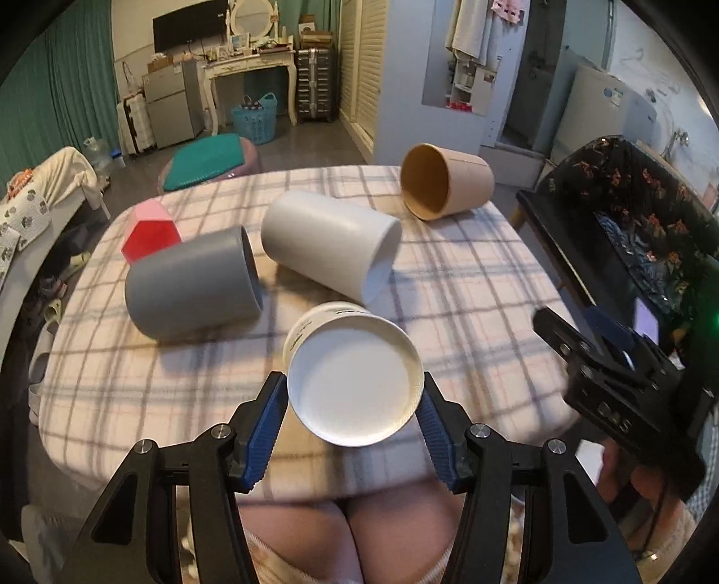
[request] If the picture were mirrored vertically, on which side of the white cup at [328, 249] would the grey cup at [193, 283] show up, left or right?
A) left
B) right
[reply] A
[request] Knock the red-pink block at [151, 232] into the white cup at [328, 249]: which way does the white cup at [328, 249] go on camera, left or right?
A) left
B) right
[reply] B
